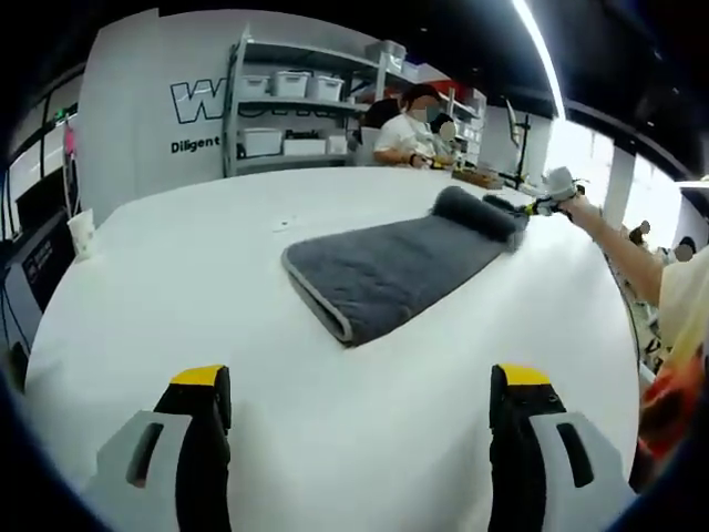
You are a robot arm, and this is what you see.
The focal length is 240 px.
From the camera, how far is the point at 249,154 in inches? Just the number.
72.3
If you measured from the camera, would the point at 219,295 or the point at 225,330 be closer?
point at 225,330
What depth would a depth sensor at the camera report for the point at 406,241 in inches? Just the number.
13.1
How far from the camera would you say the point at 178,236 is in inches? Just the number.
12.1
Could you check if the point at 537,278 is closer to the camera than 30 inches?
yep
So how far away from us is the point at 531,257 in this picture in inches? Just the number.
14.6
